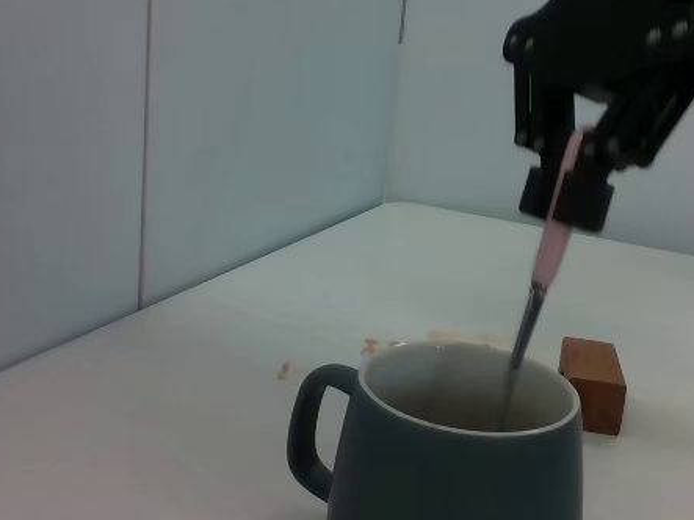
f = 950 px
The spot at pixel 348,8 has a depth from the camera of 845 millimetres.
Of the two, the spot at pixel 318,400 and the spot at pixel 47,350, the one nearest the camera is the spot at pixel 318,400.
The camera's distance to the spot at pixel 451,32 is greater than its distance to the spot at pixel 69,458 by 485 millimetres.
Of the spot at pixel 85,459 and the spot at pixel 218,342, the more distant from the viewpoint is the spot at pixel 218,342.
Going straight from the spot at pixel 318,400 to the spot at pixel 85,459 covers 131 millimetres.
